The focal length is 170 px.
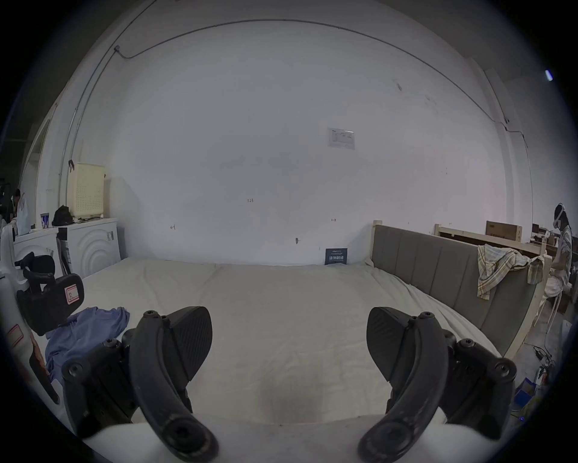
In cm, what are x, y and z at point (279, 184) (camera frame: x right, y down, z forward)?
(-6.7, -33.4, 118.2)

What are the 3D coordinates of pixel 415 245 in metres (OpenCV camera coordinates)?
(0.653, 0.069, 0.726)

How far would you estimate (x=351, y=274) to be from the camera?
39.40 inches

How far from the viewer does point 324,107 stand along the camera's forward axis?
1.11m

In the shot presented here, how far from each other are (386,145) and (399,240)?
872 mm

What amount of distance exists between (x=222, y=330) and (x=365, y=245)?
3.874 ft

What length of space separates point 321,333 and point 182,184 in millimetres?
1318

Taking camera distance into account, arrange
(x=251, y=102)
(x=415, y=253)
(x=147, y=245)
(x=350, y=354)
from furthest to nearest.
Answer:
1. (x=147, y=245)
2. (x=251, y=102)
3. (x=415, y=253)
4. (x=350, y=354)

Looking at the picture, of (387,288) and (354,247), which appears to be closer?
(387,288)

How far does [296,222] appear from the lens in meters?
1.23

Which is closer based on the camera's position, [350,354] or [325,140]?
[350,354]

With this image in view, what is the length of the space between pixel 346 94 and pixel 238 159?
1080 mm

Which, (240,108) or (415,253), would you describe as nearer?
(415,253)

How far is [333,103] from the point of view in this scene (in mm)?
1110

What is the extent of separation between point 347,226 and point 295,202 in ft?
1.44

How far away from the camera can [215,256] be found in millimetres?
1211

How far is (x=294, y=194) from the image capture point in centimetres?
120.0

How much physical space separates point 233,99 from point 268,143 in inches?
19.94

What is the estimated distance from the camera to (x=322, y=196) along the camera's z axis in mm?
1216

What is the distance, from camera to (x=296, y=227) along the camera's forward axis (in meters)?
1.23

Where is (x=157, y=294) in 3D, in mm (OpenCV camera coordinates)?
(-612, 294, 608)

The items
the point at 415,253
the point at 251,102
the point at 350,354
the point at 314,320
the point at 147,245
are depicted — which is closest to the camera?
the point at 350,354

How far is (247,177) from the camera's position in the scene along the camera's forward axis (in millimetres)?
1158
